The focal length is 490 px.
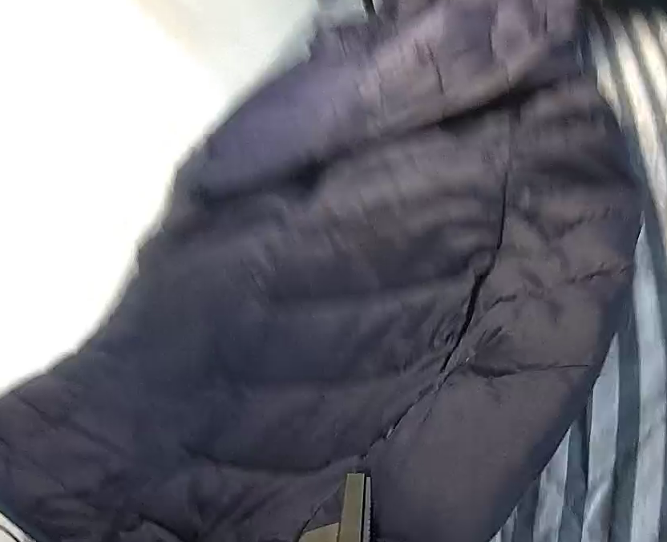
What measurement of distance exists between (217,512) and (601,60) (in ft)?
1.394

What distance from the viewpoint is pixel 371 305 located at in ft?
0.924

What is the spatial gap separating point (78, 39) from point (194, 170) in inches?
13.03

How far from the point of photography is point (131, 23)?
745mm

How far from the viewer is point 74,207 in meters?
0.635

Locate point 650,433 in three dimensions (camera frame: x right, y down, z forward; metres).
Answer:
(0.131, 0.063, 0.167)

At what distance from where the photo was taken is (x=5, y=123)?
1.849ft

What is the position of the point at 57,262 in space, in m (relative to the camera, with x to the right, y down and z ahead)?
(-0.375, -0.025, 0.604)

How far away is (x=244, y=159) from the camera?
549mm

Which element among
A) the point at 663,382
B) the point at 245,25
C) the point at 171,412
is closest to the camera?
the point at 663,382

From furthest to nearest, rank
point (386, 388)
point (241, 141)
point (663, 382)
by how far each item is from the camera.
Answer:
point (241, 141) → point (386, 388) → point (663, 382)

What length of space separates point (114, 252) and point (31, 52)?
351mm

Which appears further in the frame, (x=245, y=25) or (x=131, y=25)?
(x=245, y=25)

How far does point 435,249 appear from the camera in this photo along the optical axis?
276mm

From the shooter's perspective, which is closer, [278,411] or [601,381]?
[601,381]

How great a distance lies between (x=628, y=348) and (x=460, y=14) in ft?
1.375

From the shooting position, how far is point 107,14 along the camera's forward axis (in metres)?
0.707

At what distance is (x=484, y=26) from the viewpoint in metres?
0.431

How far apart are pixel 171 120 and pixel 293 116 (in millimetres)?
344

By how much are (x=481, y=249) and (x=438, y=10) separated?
38.4cm

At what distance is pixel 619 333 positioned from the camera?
0.204m

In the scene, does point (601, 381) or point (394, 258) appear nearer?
point (601, 381)

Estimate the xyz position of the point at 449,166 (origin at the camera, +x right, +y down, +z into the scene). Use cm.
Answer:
(7.2, -6.8, 30.9)
